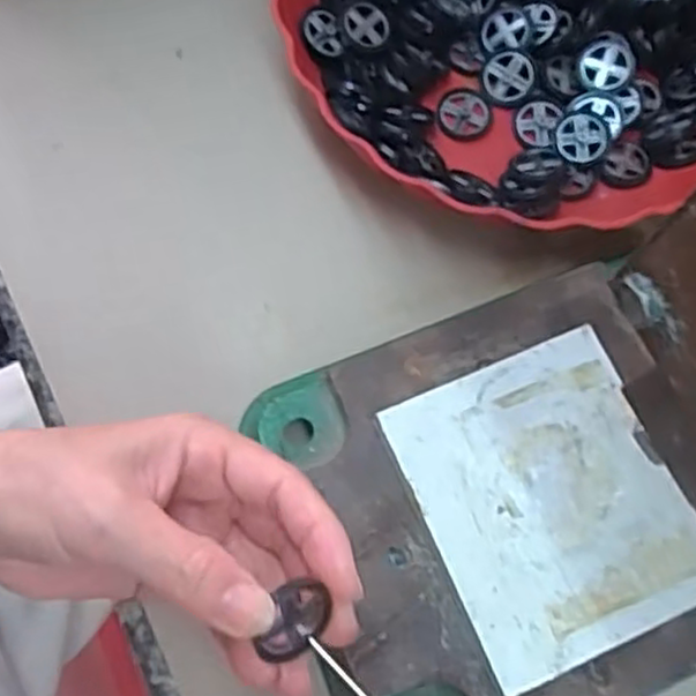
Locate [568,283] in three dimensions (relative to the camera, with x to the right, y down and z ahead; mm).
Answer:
(91, -27, 346)

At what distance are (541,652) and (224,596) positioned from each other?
0.383 feet

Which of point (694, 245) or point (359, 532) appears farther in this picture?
point (359, 532)

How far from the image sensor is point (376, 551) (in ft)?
1.01

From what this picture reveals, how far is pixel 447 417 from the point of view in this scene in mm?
313

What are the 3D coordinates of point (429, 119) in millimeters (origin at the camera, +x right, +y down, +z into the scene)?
(39, -110, 396)

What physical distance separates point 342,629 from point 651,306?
155mm

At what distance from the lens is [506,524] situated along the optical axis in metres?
0.30

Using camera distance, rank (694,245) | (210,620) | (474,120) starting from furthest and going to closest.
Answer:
(474,120) > (210,620) > (694,245)

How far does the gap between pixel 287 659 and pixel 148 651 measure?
0.09 metres

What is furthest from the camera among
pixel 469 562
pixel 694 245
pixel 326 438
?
pixel 326 438

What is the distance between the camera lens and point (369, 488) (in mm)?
315

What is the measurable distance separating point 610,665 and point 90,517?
18.9 cm

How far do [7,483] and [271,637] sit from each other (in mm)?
95

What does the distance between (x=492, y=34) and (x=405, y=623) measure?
0.29 m

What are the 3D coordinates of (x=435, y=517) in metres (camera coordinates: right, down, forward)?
(0.031, 0.061, 0.302)

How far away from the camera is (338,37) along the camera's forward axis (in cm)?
39.7

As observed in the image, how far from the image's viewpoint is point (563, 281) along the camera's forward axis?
1.137 feet

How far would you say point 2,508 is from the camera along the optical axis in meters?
0.26

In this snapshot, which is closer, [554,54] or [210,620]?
[210,620]

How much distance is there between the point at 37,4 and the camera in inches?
16.58

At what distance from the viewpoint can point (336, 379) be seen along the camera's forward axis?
0.33 metres

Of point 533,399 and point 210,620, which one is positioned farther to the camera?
point 533,399
